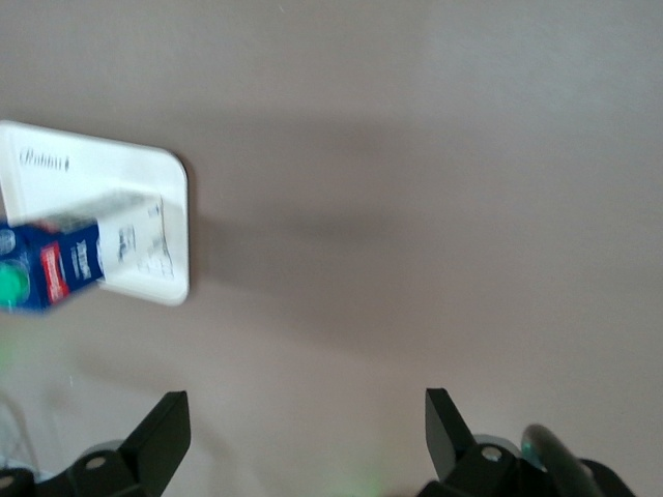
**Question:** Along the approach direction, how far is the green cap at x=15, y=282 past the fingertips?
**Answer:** 20.9 cm

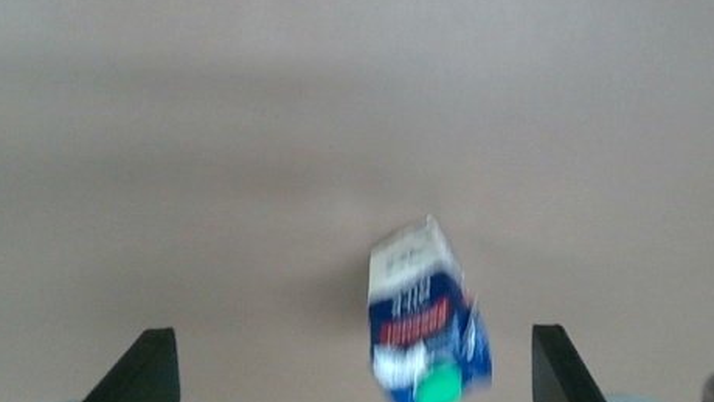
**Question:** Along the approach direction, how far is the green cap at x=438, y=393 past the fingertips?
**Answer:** 22.7 cm

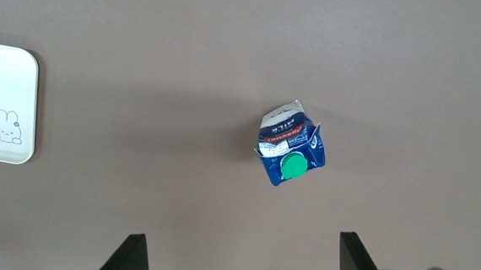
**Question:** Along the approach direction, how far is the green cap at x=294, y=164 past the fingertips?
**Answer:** 23.5 cm

